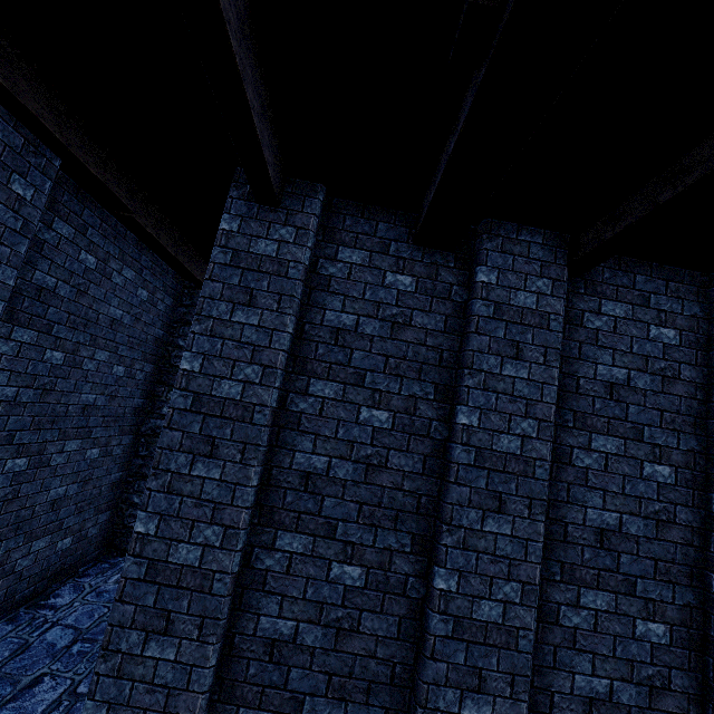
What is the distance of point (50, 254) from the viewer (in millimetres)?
4699

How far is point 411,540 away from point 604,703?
229cm

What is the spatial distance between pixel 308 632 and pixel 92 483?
5.34 m

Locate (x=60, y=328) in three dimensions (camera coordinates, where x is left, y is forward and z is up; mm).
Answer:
(4223, 5090, 406)

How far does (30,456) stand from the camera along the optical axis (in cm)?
501

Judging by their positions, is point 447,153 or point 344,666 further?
point 344,666

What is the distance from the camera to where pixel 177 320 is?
8.16 m

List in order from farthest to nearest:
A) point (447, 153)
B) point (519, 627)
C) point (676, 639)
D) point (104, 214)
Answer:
point (104, 214) > point (676, 639) > point (519, 627) > point (447, 153)

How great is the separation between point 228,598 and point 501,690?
8.30 feet

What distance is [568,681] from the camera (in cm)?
334

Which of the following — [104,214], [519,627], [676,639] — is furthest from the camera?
[104,214]

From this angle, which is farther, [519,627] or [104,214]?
[104,214]

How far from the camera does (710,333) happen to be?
398cm

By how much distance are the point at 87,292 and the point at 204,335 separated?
10.9 ft

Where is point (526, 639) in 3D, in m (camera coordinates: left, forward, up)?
(-1.52, 3.20, -2.54)

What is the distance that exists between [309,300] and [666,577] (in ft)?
14.9

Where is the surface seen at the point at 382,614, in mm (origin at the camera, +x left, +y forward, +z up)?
(-236, 3363, -2423)

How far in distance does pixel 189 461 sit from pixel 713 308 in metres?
5.79

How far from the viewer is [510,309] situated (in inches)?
147

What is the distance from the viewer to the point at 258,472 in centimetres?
336

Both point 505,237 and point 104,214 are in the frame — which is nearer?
point 505,237

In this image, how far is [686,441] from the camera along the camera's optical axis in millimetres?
3785

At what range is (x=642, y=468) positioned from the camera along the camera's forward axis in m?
3.71
